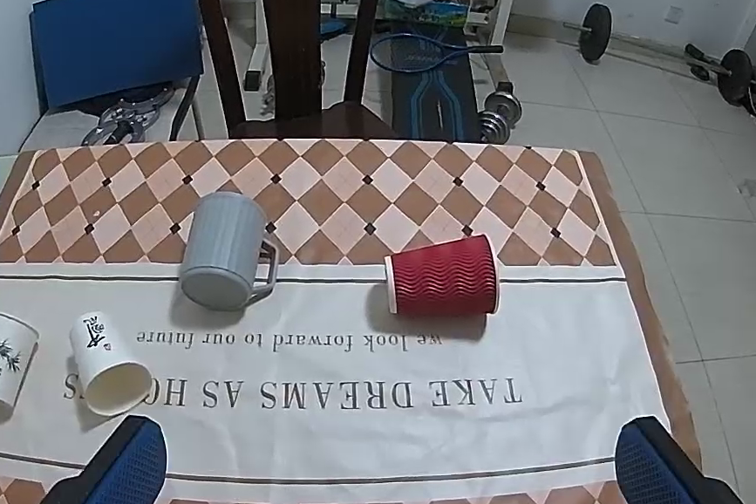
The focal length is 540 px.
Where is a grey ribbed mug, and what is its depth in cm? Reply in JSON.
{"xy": [223, 255], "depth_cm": 53.5}
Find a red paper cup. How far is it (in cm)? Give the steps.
Pixel: (444, 277)
Edges: (387, 285), (497, 275)
Size in the image = sqrt((497 - 387)^2 + (285 - 275)^2) = 110 px
True size: about 11.5 cm
Depth = focal length * true size / size in the image = 540 * 11.5 / 110 = 56.5 cm
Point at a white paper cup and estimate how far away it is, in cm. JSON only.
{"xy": [105, 364], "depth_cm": 45.8}
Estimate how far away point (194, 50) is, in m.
1.27
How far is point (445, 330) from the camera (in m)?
0.60
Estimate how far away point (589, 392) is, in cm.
56.7
